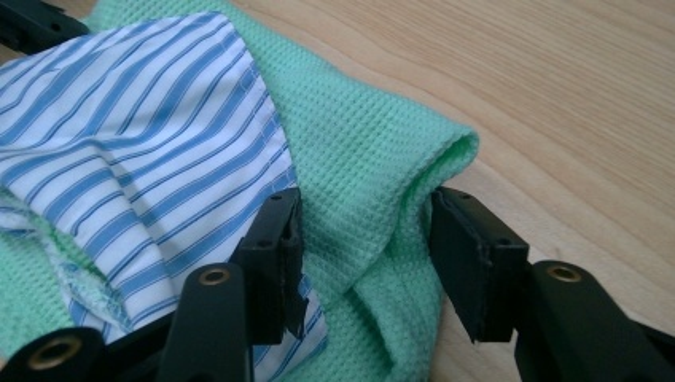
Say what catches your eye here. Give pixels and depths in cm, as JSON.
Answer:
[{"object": "striped cloth", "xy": [136, 136], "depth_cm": 10.1}]

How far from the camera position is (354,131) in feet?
0.313

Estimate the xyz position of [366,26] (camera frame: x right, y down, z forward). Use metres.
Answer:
(0.014, -0.075, 0.157)

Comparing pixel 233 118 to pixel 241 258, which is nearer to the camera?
pixel 241 258

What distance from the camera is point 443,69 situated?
0.145m

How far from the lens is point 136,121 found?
10.1cm

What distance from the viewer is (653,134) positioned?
0.128 meters

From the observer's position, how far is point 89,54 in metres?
0.101

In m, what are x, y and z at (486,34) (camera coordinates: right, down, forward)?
(0.066, -0.070, 0.153)

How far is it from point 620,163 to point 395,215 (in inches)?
3.74

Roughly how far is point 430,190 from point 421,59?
8.0 centimetres

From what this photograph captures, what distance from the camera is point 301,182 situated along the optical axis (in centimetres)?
9.8

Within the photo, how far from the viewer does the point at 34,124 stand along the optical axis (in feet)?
0.325

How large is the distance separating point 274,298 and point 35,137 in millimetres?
89

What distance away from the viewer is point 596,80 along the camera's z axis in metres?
0.139

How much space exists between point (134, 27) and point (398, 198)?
10.0cm

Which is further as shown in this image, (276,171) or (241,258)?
(276,171)

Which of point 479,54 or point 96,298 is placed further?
point 479,54
